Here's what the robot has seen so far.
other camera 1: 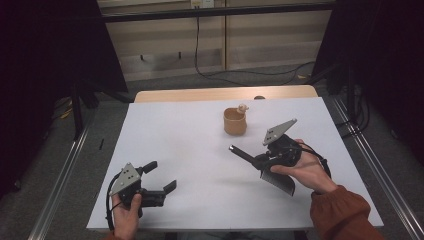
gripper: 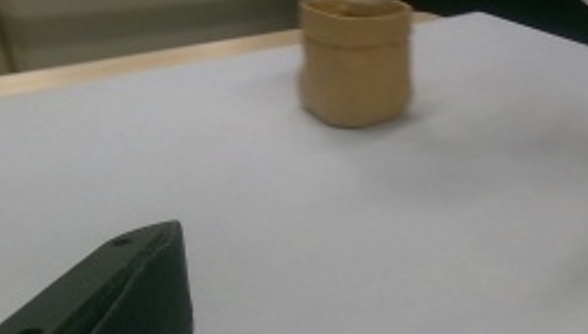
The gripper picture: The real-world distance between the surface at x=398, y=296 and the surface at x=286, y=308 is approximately 5.0 cm.
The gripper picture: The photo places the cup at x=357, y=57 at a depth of 34.9 cm.
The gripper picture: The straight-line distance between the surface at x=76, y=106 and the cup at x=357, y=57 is 19.6 cm.
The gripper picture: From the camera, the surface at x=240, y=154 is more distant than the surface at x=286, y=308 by 11.6 cm.
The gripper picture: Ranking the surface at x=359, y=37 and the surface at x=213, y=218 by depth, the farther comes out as the surface at x=359, y=37.
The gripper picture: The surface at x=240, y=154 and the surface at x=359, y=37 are 10.6 cm apart.
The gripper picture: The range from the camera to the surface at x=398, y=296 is 23.0 cm.
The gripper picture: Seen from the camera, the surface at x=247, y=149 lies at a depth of 34.5 cm.
